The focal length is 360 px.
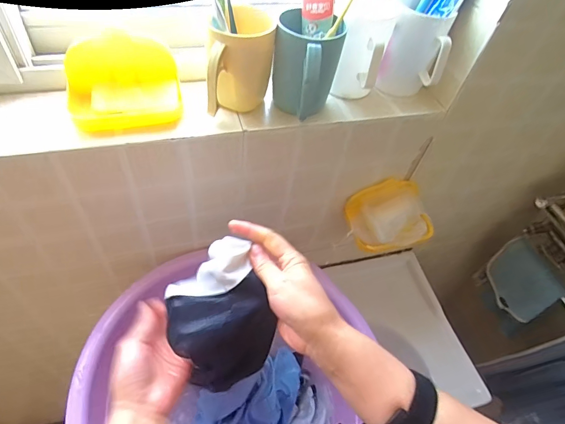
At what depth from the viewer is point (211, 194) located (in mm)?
523

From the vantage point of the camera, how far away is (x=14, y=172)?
0.39 metres

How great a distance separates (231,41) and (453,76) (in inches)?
12.30

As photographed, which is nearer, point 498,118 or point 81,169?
point 81,169

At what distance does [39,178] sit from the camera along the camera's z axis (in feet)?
1.33

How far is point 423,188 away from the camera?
70.0 centimetres

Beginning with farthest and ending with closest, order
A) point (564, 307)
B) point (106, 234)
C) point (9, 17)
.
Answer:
point (564, 307)
point (106, 234)
point (9, 17)

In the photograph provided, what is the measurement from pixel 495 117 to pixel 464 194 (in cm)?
18.4

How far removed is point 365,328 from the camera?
568 mm

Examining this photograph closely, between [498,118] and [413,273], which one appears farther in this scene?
[413,273]

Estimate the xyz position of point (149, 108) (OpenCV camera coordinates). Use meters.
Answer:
(-0.170, -0.131, 0.444)

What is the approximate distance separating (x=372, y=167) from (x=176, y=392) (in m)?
0.42

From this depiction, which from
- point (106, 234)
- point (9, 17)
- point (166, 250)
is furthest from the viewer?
point (166, 250)

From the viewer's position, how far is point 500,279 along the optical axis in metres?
0.84

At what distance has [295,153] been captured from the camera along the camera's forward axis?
50.5 cm

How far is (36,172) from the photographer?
0.40 meters

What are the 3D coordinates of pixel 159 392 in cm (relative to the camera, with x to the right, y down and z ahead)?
(-12.8, 18.6, 36.7)

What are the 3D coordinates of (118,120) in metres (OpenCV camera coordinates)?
(-0.201, -0.111, 0.425)

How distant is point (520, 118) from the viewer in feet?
1.95

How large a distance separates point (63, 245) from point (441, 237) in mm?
769

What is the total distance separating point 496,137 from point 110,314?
0.67 m

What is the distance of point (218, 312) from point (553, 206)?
67.7cm

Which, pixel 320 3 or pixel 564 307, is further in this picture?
pixel 564 307
